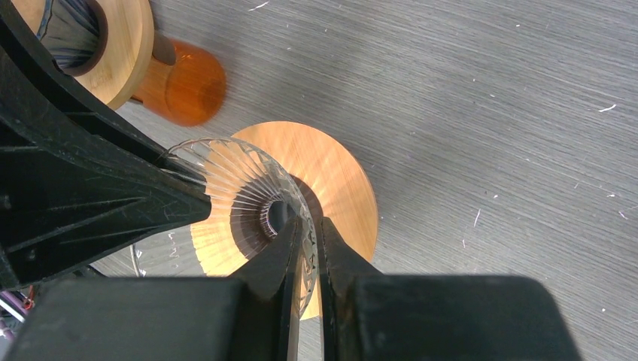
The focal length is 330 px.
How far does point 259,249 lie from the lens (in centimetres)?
19.6

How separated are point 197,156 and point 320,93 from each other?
0.641 feet

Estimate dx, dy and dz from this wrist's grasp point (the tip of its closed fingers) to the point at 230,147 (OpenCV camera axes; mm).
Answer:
(-41, -38, 21)

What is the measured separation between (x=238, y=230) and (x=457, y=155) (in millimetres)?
208

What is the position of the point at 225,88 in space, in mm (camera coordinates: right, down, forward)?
(-98, -105, 356)

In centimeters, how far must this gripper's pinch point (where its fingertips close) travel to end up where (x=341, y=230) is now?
3.4

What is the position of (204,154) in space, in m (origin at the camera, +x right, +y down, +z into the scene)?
(-0.056, -0.015, 0.163)

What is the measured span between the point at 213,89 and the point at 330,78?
129mm

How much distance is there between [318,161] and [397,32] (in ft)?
0.642

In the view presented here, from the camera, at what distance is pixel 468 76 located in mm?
291

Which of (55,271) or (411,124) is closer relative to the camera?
(55,271)

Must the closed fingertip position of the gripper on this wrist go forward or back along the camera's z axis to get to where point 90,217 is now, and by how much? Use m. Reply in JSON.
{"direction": "back", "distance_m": 0.029}

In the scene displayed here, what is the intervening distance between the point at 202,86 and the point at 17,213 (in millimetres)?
263

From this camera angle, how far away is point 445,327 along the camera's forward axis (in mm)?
31

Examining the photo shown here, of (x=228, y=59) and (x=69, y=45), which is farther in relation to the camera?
(x=228, y=59)

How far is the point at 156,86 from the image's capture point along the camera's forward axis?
0.940ft

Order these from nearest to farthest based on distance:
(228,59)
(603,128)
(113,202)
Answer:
(113,202), (603,128), (228,59)

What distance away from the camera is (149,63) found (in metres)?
0.259

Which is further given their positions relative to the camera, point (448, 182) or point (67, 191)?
point (448, 182)

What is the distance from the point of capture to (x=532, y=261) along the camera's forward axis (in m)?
0.280

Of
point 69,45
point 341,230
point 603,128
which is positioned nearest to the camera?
point 341,230

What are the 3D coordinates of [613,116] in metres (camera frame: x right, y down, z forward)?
(0.243, -0.056, 0.262)

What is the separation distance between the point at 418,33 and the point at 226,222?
24.6 cm

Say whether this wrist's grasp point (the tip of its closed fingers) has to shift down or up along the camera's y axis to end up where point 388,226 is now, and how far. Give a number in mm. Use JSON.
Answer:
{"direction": "down", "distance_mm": 22}

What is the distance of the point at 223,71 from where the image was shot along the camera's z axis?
356 mm

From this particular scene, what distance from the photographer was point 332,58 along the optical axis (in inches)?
12.73

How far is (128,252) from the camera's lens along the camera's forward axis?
1.291 feet
